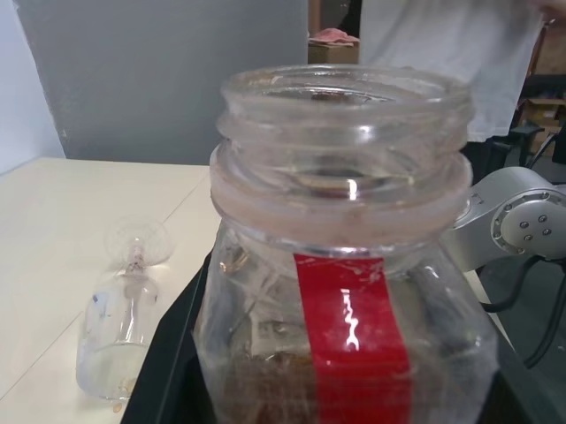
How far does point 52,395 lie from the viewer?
10.54 inches

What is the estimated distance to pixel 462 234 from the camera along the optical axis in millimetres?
269

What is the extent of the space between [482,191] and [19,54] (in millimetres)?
846

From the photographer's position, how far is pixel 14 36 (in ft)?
2.181

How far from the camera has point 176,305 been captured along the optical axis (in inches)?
2.93

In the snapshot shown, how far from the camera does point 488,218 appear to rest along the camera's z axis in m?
0.258

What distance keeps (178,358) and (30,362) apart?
1.054 feet

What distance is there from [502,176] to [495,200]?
0.038m

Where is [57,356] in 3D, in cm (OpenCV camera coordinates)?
(-19.7, 12.4, 29.7)

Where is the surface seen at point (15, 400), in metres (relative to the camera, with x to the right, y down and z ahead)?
(-0.206, 0.144, 0.264)

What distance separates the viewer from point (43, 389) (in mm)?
272

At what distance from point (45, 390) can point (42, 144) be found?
650 millimetres

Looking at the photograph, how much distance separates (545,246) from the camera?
0.846 feet

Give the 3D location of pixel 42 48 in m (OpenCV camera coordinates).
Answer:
(-0.488, -0.334, 0.693)

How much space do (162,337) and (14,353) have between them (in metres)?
0.334

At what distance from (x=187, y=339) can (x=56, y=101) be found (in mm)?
870

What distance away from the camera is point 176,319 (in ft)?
0.227

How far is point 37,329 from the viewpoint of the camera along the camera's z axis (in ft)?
1.064
